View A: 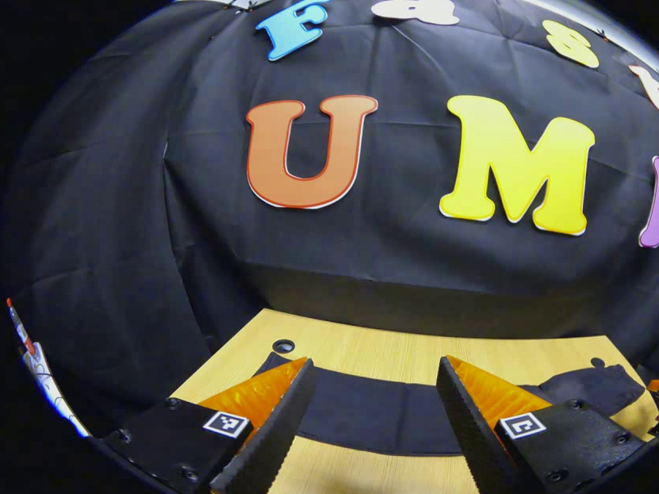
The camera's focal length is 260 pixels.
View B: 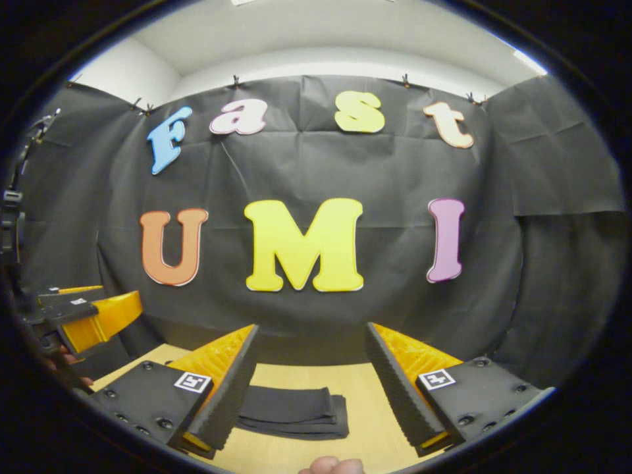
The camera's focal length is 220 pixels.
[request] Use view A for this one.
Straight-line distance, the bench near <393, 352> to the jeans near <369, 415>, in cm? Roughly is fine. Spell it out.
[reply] twenty-two centimetres
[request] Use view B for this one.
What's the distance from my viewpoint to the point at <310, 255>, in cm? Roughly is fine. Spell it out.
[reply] sixty-three centimetres
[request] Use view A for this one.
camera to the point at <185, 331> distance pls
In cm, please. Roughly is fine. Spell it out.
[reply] seventy-one centimetres
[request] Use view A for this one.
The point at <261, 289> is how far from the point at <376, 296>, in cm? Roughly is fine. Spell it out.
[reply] thirty-two centimetres
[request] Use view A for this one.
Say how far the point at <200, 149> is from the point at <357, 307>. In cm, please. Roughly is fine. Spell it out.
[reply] sixty-three centimetres
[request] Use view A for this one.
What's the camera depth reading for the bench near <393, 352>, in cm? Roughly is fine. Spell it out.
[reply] fifty-three centimetres
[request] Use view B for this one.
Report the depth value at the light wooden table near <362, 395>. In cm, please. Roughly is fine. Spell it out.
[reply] forty-seven centimetres
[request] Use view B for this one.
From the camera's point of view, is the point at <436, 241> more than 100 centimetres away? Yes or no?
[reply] no
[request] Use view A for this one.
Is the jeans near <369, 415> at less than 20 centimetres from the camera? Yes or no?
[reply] no
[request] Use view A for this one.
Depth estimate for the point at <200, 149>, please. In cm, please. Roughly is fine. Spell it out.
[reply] fifty-eight centimetres
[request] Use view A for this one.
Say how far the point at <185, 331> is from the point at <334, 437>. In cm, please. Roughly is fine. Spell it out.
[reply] sixty-four centimetres
